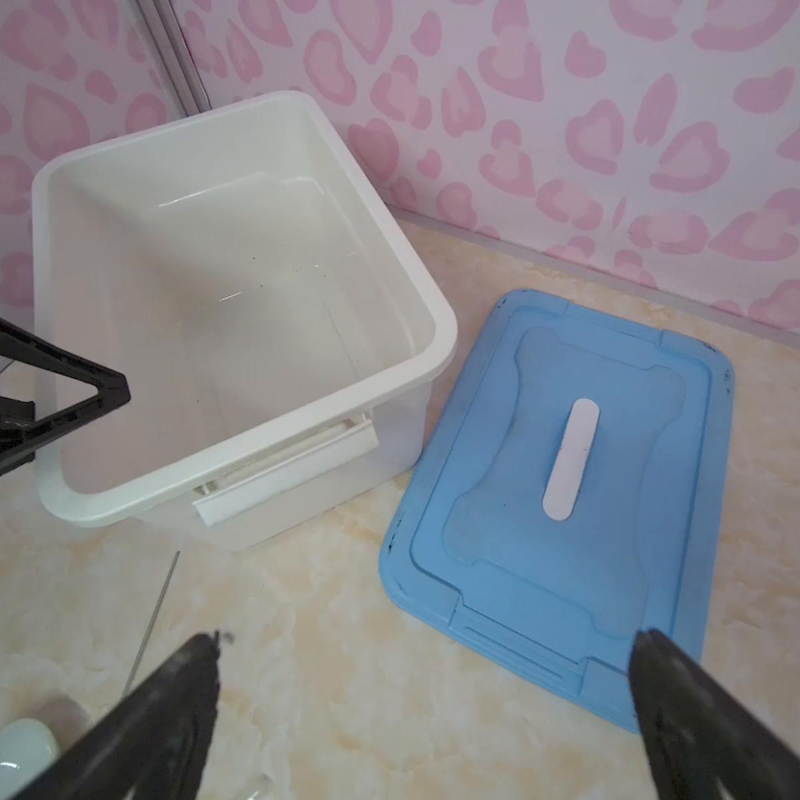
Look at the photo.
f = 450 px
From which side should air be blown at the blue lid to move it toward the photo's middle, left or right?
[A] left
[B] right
B
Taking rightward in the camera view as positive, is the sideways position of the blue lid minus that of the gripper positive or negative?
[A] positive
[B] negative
A
